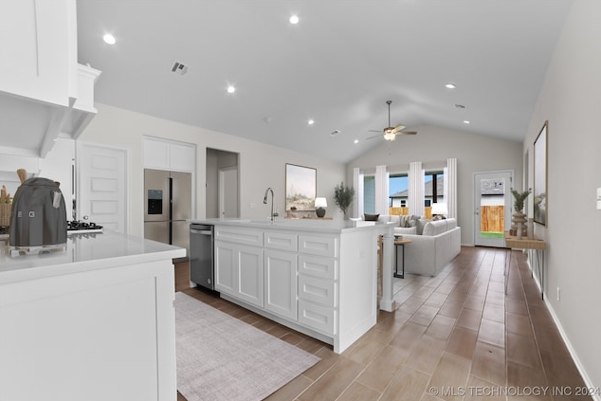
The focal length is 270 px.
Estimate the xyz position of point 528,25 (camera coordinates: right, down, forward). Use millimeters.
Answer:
(2022, -1554, 2434)

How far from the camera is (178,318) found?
2.71 metres

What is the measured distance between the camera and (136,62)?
3.55m

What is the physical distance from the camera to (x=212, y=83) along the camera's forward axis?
431cm

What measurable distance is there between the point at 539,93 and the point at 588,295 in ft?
10.4

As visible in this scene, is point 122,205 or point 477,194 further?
point 477,194

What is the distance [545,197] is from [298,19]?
3.55m

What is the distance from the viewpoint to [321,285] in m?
2.14

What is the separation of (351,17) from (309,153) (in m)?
4.99

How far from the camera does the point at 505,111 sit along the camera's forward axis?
4.88 m

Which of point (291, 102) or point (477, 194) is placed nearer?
point (291, 102)

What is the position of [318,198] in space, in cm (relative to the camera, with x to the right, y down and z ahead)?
(51, -6, 790)

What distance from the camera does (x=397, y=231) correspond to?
16.3 feet

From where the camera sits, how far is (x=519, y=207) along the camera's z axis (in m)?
3.75

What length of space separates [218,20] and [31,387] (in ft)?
12.0

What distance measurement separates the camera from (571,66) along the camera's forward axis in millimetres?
2147

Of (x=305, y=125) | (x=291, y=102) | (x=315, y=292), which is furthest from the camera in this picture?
(x=305, y=125)

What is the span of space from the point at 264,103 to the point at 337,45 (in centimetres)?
183

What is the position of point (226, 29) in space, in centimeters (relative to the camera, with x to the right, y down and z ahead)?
(-93, -213, 341)

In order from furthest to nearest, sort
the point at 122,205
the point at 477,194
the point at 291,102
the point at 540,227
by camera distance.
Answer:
1. the point at 477,194
2. the point at 291,102
3. the point at 122,205
4. the point at 540,227

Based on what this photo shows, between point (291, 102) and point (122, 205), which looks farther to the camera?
point (291, 102)

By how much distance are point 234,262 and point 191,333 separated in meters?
0.77

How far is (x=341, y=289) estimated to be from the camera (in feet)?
6.79
